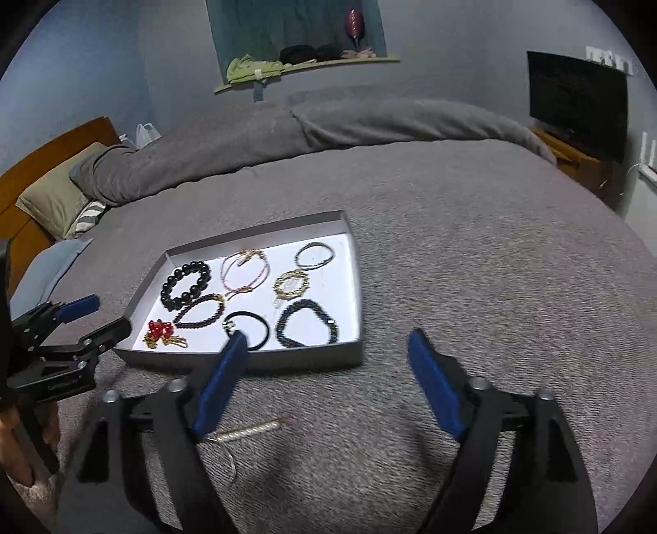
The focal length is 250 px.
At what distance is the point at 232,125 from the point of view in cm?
86.0

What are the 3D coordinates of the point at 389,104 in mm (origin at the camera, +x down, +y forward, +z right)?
(-484, 609, 186)

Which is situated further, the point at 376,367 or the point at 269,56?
the point at 269,56

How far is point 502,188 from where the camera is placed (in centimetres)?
35.4

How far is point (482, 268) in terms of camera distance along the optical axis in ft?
0.779

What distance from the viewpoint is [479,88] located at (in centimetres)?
146.1

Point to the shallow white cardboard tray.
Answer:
[357, 263]

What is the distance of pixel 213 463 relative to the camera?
0.140 meters

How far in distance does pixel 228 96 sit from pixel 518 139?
2172 mm

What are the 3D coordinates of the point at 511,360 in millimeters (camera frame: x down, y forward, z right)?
(74, 157, 153)

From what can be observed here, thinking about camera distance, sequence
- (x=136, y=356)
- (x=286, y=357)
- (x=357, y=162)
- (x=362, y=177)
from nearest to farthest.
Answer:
(x=286, y=357), (x=136, y=356), (x=362, y=177), (x=357, y=162)

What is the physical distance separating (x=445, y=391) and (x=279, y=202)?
0.432 meters

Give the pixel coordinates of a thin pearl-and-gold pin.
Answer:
(251, 431)

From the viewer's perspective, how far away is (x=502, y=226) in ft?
0.923

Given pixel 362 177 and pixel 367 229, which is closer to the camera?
pixel 367 229

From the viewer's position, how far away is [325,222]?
32.3 centimetres

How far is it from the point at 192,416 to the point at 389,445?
0.440 ft

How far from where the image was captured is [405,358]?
0.188 meters

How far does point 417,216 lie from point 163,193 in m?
0.797
